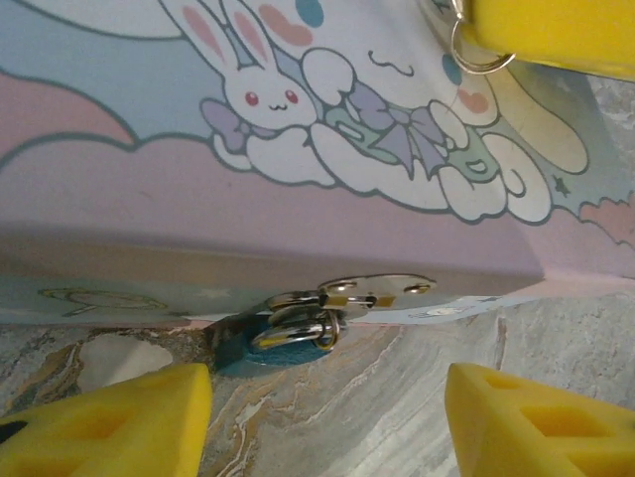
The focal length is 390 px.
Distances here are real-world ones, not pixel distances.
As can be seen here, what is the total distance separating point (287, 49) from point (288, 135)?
16 millimetres

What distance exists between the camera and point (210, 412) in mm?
96

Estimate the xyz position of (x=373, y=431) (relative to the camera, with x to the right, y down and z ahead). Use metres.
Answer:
(0.017, 0.063, 0.126)

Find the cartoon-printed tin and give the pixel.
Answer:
[139, 200]

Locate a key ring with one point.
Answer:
(476, 50)

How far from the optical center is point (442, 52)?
83mm

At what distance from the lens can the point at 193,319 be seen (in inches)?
3.76

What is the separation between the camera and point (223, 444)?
0.342 ft

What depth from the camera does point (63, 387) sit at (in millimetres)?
92

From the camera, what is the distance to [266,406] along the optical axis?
113 millimetres

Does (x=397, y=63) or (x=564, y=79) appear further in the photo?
(x=564, y=79)

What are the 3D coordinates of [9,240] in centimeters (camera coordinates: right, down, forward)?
(-3.1, 0.0, 3.8)

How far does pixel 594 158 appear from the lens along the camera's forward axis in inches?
4.02

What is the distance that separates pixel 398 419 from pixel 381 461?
0.57 inches

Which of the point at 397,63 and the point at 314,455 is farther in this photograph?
the point at 314,455

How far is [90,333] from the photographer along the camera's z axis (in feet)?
0.323

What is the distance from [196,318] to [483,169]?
7.2cm

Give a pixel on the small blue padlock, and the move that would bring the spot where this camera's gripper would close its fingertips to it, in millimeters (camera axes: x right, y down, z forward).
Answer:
(281, 346), offset (-11, -11, -5)

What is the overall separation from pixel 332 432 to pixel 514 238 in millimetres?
83

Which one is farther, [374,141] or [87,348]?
[87,348]

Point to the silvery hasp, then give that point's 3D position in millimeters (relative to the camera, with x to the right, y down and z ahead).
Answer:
(377, 291), at (10, 10, 71)
